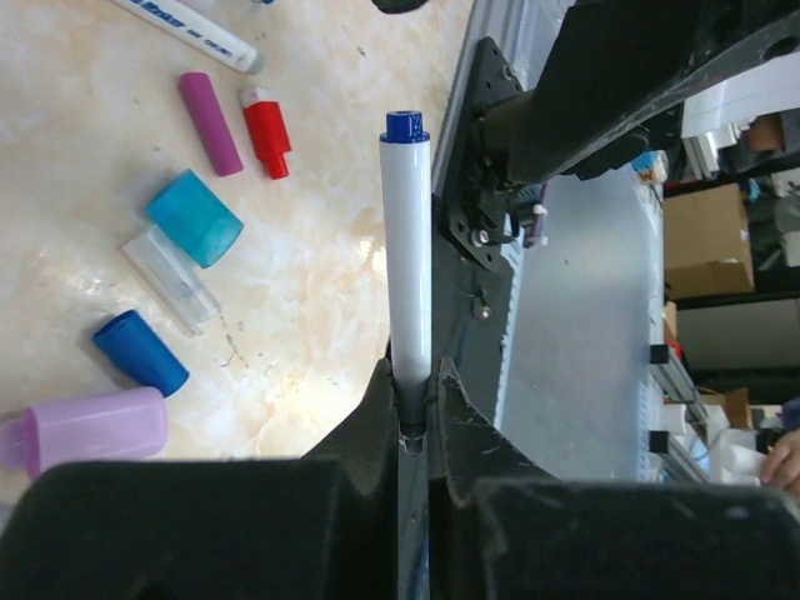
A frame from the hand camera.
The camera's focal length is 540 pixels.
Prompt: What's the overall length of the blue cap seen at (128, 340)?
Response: 3.2 cm.

